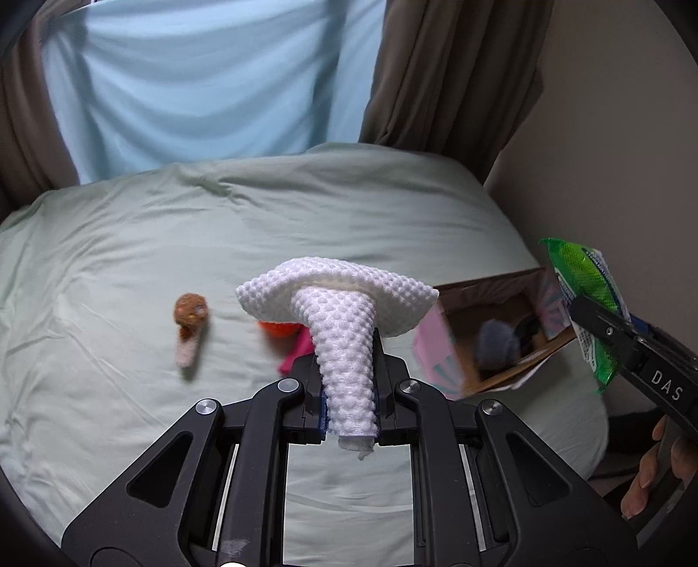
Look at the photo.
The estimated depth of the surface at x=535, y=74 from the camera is 56.9 cm.
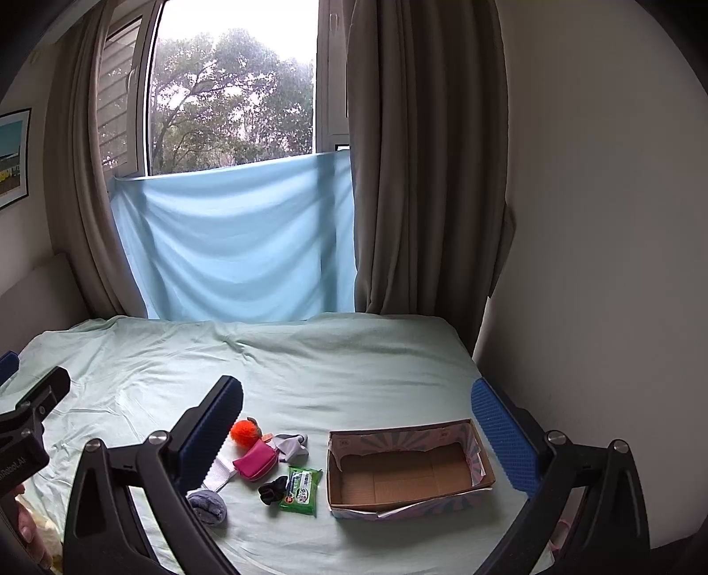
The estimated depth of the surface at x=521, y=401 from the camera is 74.7 cm.
